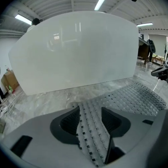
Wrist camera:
1. Quick one: depth of the mat located at (132, 98)?
A. 294 millimetres
B. 210 millimetres
B
2. how far between the surface at (134, 86) and the surface at (129, 77)
A. 114 millimetres
B. 270 millimetres
C. 176 millimetres
C
3. Determine the distance from the surface at (69, 41) to the mat located at (132, 98).
A. 318 millimetres
B. 520 millimetres
B
4. The surface at (95, 107) — depth?
A. 378 millimetres
B. 601 millimetres
C. 238 millimetres
D. 149 millimetres
C
